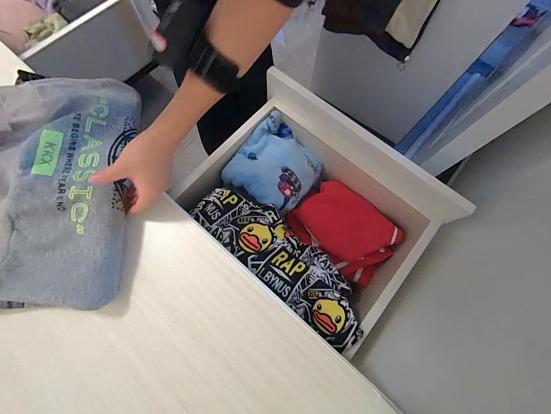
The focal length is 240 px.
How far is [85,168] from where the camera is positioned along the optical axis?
1.135ft

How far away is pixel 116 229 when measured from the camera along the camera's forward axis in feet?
1.10

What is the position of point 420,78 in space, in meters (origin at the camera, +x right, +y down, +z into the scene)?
(0.390, -0.346, 0.650)

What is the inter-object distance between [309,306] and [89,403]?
0.33m

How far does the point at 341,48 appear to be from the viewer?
0.69 meters

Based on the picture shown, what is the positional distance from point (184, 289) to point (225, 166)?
0.28 meters

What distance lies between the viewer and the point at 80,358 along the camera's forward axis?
1.059ft

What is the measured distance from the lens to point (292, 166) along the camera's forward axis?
1.799 ft

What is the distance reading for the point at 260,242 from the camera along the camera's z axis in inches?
18.24

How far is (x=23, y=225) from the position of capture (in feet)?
1.05

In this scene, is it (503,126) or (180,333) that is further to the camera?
(503,126)

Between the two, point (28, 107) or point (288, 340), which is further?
point (28, 107)

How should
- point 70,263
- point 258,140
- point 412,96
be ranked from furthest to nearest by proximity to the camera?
point 412,96, point 258,140, point 70,263

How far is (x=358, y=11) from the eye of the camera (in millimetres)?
521

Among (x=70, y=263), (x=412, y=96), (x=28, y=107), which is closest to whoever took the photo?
(x=70, y=263)

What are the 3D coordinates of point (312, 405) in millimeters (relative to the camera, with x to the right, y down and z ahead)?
(48, 257, 315)

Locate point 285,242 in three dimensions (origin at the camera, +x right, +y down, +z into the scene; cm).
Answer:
(1.9, 6.9, 46.8)

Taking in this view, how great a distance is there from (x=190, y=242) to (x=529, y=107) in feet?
1.80

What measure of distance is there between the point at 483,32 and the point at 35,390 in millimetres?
1019

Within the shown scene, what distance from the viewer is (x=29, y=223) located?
1.049 feet

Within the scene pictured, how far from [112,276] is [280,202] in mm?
317

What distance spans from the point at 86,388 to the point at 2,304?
0.15 meters

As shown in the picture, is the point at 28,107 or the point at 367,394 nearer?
the point at 367,394
